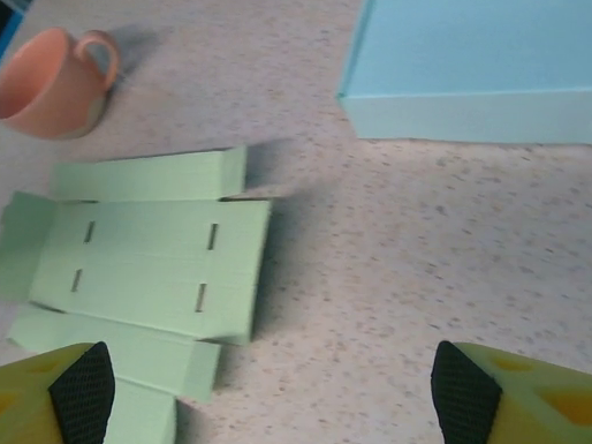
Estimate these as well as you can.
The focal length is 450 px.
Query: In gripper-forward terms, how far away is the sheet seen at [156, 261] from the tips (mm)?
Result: Approximately 237 mm.
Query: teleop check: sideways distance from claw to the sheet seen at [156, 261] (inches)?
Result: Left by 3.6 in.
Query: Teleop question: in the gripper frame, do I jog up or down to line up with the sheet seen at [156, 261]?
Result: Down.
